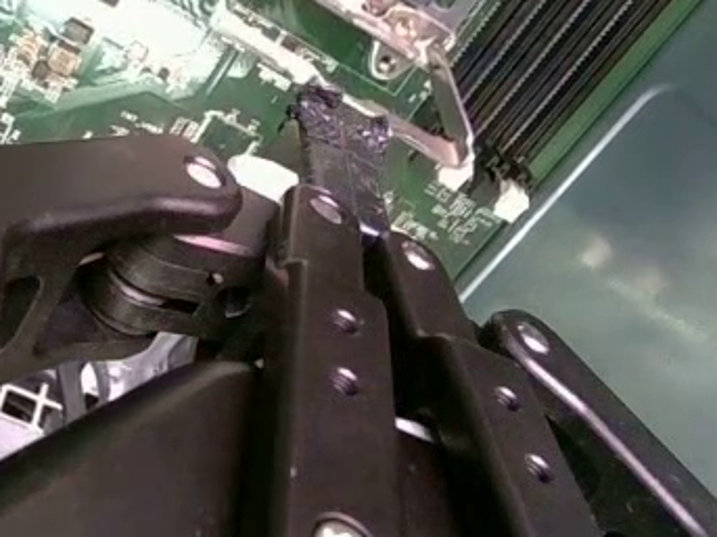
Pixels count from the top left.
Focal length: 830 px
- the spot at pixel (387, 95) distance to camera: 9.2 in
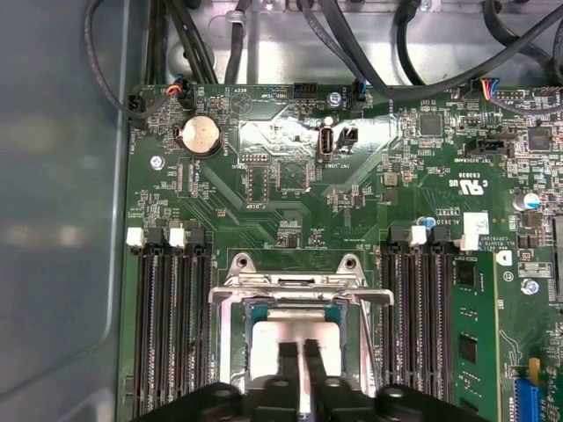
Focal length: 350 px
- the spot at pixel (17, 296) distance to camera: 4.4 in
